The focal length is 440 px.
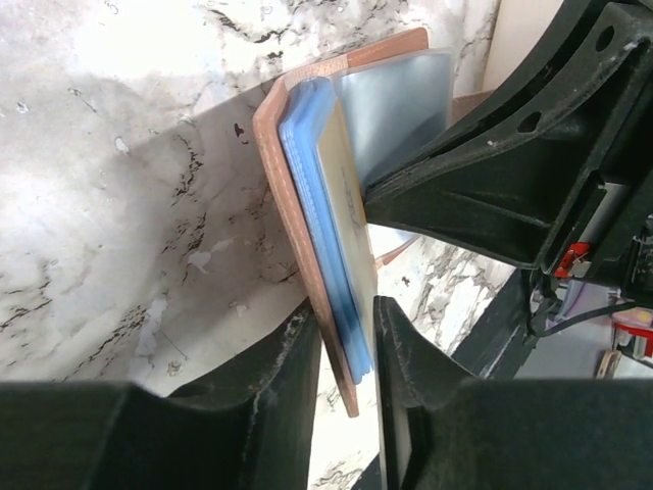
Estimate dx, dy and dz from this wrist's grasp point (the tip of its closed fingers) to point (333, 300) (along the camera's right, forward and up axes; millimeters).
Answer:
(-6, -18, 4)

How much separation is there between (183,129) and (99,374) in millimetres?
79

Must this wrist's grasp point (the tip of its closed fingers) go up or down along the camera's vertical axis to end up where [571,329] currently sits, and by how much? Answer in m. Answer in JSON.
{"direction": "down", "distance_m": 0.095}

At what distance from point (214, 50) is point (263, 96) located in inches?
0.89

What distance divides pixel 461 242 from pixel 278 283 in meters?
0.080

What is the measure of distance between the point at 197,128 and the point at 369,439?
0.654 ft

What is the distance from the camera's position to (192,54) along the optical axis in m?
0.140

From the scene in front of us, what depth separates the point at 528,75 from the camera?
0.163 metres

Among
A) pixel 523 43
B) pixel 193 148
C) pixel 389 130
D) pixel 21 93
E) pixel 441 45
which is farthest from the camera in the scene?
pixel 523 43

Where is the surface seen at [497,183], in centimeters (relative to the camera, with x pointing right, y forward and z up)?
(6.8, 17.0, 2.5)

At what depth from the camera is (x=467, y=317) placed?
322mm

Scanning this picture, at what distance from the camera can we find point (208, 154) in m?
0.151

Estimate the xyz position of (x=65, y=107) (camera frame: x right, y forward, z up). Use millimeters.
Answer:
(-66, 120, 35)

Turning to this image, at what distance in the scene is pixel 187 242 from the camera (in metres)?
0.151

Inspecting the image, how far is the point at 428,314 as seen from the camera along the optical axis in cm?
27.8

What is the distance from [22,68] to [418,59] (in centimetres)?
14.0

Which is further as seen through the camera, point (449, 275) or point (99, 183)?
point (449, 275)

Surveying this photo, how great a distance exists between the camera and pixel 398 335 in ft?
0.339

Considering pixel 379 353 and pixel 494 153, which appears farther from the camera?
pixel 494 153

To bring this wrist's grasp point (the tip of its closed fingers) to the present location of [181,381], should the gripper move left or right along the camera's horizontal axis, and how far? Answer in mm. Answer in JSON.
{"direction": "left", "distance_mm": 59}

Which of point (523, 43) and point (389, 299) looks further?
point (523, 43)

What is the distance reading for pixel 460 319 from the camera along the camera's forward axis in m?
0.315

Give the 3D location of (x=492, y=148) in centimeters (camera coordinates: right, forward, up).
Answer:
(6.0, 15.5, 3.5)

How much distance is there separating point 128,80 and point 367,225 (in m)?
0.108

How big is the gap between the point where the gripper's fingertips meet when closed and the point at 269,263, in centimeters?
4.4

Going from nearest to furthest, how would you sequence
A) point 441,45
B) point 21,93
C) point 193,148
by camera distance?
point 21,93
point 193,148
point 441,45

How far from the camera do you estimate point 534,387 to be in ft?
0.106
